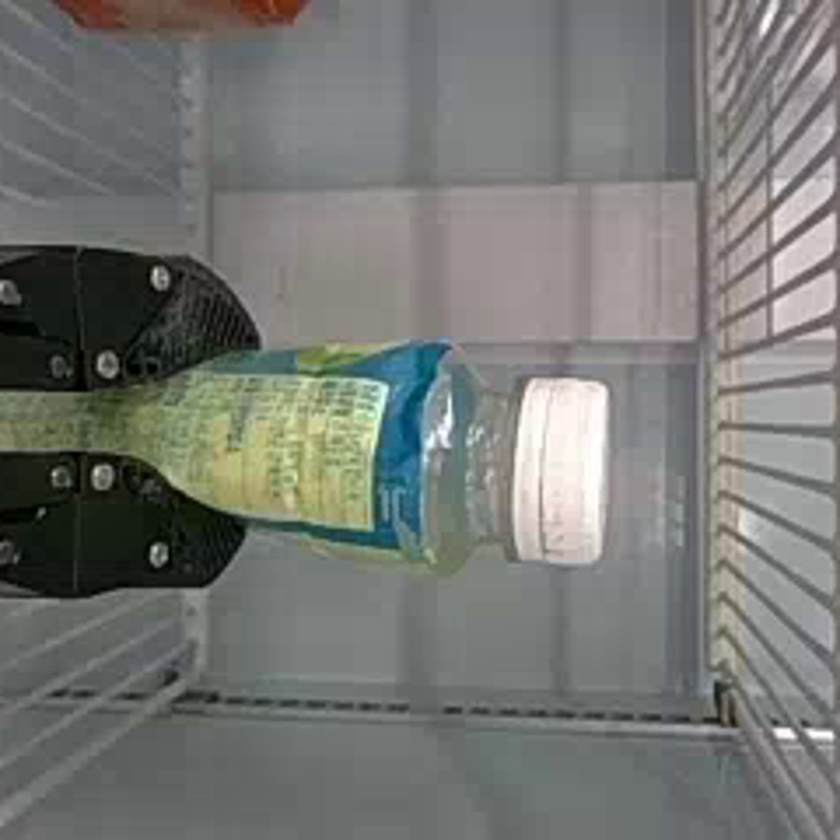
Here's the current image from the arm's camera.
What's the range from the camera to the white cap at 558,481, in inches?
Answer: 5.9 in
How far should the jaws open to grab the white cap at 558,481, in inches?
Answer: 0.7 in
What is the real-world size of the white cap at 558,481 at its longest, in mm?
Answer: 38 mm
